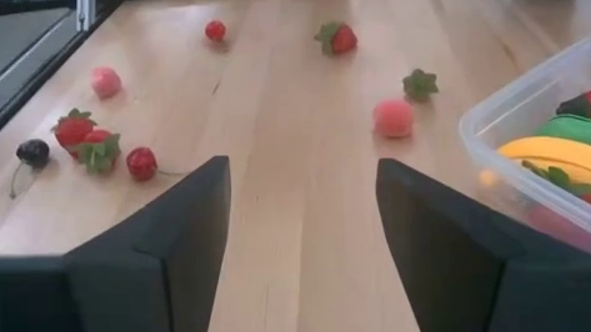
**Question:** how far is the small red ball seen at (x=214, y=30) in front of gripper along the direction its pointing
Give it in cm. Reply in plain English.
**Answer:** Only counting the approach direction, the small red ball seen at (x=214, y=30) is forward of the fingertip plane by 41.7 cm.

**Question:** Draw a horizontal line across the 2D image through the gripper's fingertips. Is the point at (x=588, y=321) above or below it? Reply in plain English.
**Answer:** In the 2D image, the point at (x=588, y=321) is below the gripper's fingertips.

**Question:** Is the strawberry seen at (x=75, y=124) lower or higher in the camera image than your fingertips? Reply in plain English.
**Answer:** The strawberry seen at (x=75, y=124) is higher in the camera image.

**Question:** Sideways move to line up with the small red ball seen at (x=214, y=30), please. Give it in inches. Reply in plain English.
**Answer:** The arm's lateral step to align the jaws with the small red ball seen at (x=214, y=30) is 3.0 in to the left.

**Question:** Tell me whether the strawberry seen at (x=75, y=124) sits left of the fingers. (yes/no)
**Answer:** Yes.

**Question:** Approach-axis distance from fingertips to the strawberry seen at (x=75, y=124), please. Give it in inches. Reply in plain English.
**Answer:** Measured along the approach axis, the fingertips are short of the strawberry seen at (x=75, y=124) by 9.5 in.

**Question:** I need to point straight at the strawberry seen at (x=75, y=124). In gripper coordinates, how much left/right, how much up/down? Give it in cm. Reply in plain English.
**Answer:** To center the strawberry seen at (x=75, y=124) on the tool axis, the gripper moves 18.3 cm to the left and 7.7 cm down.

